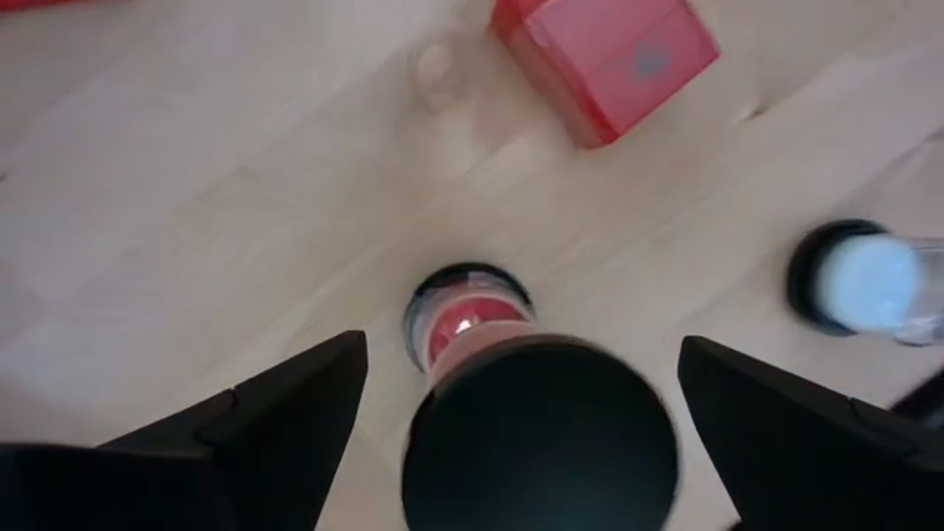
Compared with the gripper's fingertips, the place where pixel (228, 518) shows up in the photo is lower.
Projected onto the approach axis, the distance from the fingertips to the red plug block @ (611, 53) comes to 2.2 inches.
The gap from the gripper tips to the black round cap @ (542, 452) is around 1.5 inches.
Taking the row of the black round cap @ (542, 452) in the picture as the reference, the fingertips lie above it.
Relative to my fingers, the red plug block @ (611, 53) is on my right.
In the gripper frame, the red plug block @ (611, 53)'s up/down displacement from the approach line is 2.7 inches up.
